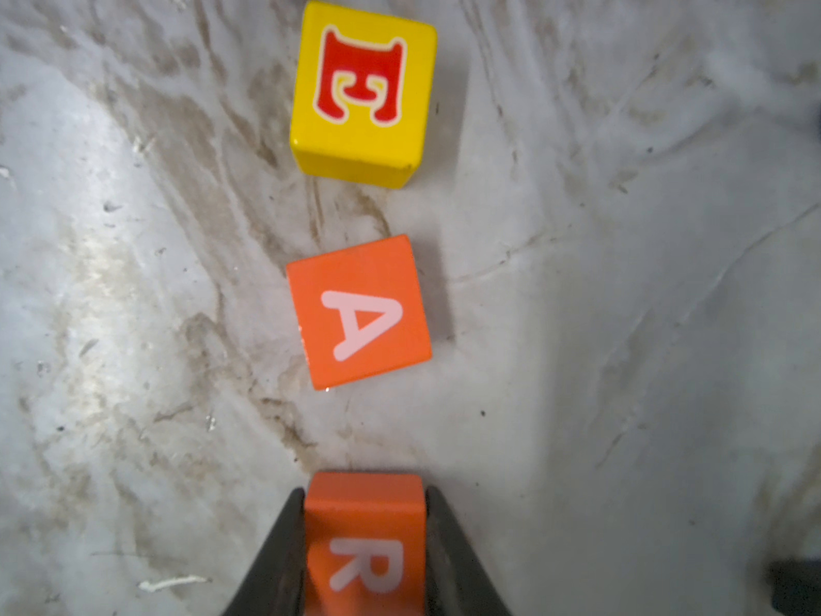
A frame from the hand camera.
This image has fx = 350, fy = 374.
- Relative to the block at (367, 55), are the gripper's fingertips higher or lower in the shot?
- lower
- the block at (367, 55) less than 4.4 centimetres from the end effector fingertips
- no
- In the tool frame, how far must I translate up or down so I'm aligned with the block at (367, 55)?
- 10.0 centimetres up
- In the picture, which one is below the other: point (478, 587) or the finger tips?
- point (478, 587)
